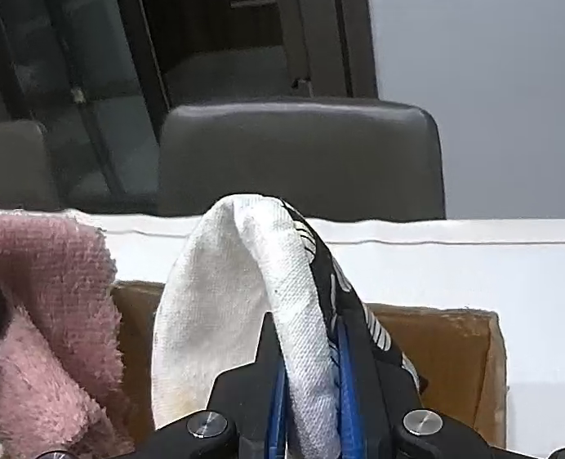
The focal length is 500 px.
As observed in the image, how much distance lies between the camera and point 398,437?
0.245 feet

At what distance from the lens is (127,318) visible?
1.028ft

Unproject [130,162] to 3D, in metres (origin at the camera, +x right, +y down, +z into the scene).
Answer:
(-0.588, -0.250, 1.870)

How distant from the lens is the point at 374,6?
114.5 centimetres

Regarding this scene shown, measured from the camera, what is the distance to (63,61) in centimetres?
162.5

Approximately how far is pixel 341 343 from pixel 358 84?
127.9 cm

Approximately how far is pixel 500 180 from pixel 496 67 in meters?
0.352

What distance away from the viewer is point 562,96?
1146mm

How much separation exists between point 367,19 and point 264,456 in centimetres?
125.1

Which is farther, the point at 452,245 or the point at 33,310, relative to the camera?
the point at 452,245

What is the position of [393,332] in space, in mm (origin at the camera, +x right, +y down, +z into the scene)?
(58, 55, 257)

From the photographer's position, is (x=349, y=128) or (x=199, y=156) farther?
(x=199, y=156)

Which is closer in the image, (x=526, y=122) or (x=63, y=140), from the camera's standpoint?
(x=526, y=122)

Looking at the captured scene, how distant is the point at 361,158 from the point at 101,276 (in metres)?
0.416

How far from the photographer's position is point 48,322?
16.7cm

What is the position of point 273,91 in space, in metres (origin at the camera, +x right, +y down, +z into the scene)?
(-0.051, -0.758, 2.699)

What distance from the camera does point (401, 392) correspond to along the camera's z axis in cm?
8.7

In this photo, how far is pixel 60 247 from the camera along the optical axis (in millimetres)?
164

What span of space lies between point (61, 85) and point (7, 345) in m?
1.809

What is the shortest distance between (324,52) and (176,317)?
1.392m

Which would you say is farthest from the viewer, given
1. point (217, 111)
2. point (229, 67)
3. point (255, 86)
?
point (229, 67)

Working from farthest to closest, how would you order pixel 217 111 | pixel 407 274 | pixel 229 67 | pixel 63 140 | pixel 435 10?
pixel 229 67 > pixel 63 140 > pixel 435 10 > pixel 217 111 > pixel 407 274

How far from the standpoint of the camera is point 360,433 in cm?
7.6
